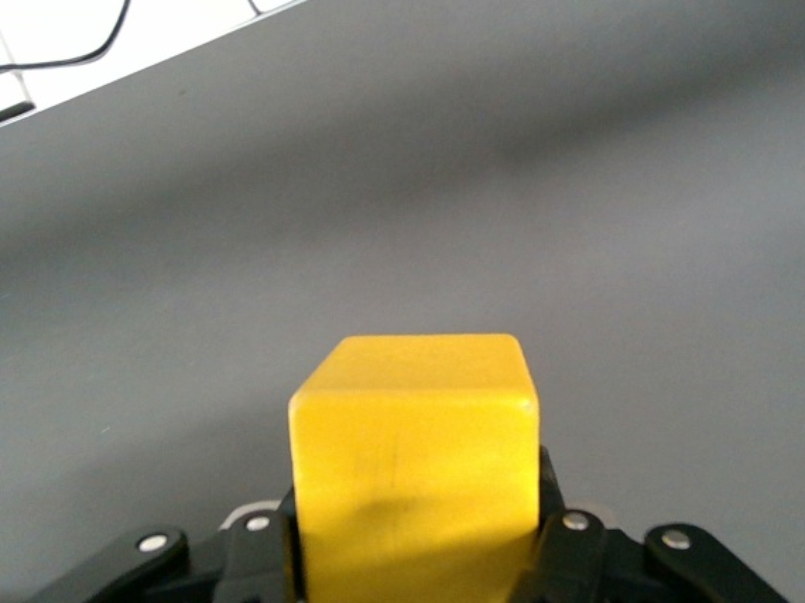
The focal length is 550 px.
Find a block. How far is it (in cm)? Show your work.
Location: (415, 428)
Edges: (294, 475), (537, 475)
Size in the image = 537 - 294 = 243 px
True size: about 5.1 cm
Distance = focal length * true size / size in the image = 550 * 5.1 / 243 = 11.5 cm
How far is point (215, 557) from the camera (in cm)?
11.0
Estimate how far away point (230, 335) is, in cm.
51.9
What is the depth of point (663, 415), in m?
0.49
